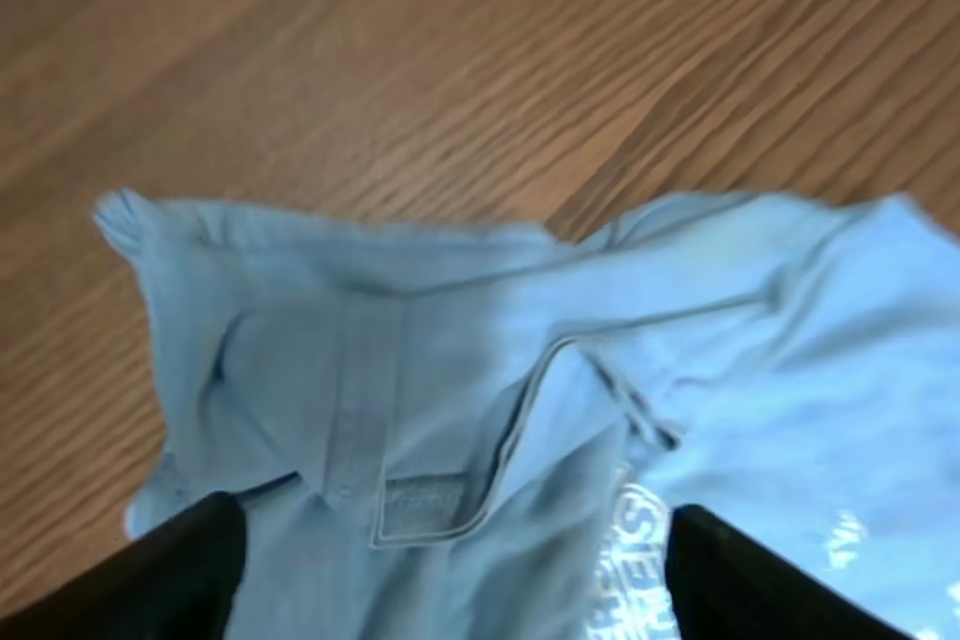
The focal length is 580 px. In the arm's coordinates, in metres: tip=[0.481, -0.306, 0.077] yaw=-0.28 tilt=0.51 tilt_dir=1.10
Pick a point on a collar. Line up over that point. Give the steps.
Collar: pixel (424, 427)
Where the gripper would land: (430, 450)
Gap right in the picture: about -0.002 m
Gap up in the picture: about 0.006 m
Picture right, in the arm's axes = (cos(yaw), sin(yaw)) = (cos(-0.28), sin(-0.28)) = (0.961, -0.276)
Picture up, in the arm's axes = (-sin(yaw), cos(yaw)) = (0.276, 0.961)
Move = gap right * picture right + gap up * picture up = -0.002 * (0.961, -0.276) + 0.006 * (0.276, 0.961) = (0.000, 0.006) m
Goal = tip + move = (0.481, -0.306) + (0.000, 0.006) = (0.481, -0.300) m
Length of the move = sqrt(0.000^2 + 0.006^2) = 0.006 m
Lined up before moving (within 0.02 m)? 0.006 < 0.02, so yes
